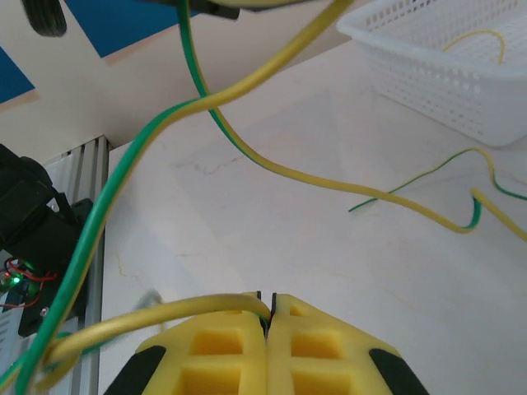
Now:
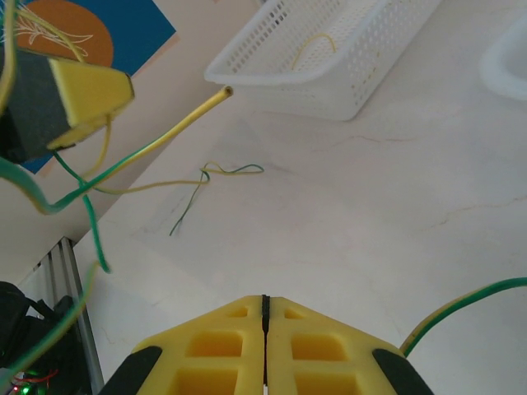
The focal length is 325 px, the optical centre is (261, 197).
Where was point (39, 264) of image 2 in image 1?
[68, 152]
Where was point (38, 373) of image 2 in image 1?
[34, 268]
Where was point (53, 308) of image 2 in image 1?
[71, 205]
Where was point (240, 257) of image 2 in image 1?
[305, 250]
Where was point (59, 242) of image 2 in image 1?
[97, 139]
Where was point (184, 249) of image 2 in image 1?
[237, 209]
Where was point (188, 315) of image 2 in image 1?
[221, 288]
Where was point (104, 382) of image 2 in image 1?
[101, 315]
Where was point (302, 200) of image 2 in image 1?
[406, 217]
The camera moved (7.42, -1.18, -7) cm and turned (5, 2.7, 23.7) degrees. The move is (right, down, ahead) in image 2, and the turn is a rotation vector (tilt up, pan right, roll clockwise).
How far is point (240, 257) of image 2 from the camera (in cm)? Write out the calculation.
In image 1: (305, 250)
Lens distortion: small
Corrected for the turn = (305, 250) rotated by (-5, -2.7, -23.7) degrees = (314, 259)
Parallax in x = 314 - 240 = 74 px
Pixels from centre = 314 - 261 = 53 px
Depth = (focal length · move right - pixels from centre · move ahead) / parallax = (325 · 7.42 - 53 · (-7)) / 74 = (2411.5 - (-371)) / 74 = 2782.5 / 74 = 37.6 cm
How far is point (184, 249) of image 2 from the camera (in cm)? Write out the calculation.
In image 1: (237, 209)
Lens distortion: small
Corrected for the turn = (237, 209) rotated by (-5, -2.7, -23.7) degrees = (234, 249)
Parallax in x = 234 - 184 = 50 px
Pixels from centre = 234 - 261 = -27 px
Depth = (focal length · move right - pixels from centre · move ahead) / parallax = (325 · 7.42 - (-27) · (-7)) / 50 = (2411.5 - 189) / 50 = 2222.5 / 50 = 44.5 cm
